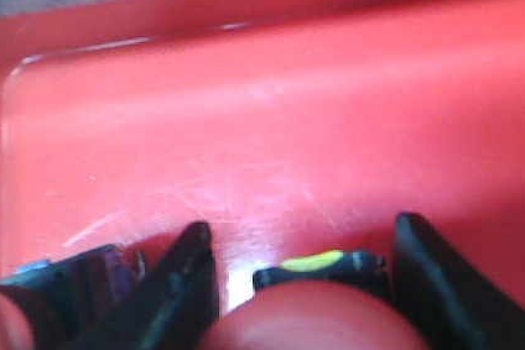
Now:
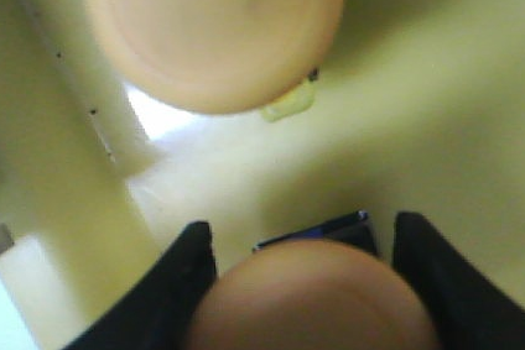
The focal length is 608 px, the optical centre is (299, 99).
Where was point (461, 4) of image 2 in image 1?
out of view
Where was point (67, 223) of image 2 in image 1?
out of view
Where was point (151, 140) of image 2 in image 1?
out of view
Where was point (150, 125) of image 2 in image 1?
out of view
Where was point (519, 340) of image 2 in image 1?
on the gripper
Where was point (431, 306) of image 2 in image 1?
on the gripper
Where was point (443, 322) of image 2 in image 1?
on the gripper
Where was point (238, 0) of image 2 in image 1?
out of view
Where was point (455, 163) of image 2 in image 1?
out of view
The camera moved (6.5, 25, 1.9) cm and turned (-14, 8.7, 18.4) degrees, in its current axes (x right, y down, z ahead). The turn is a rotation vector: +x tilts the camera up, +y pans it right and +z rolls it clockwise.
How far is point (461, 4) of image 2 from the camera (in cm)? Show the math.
Same point in image 1: out of view, so can't triangulate
Estimated depth ≈ 16.4 cm
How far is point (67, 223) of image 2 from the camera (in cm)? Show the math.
Same point in image 1: out of view, so can't triangulate
Estimated depth ≈ 14.5 cm
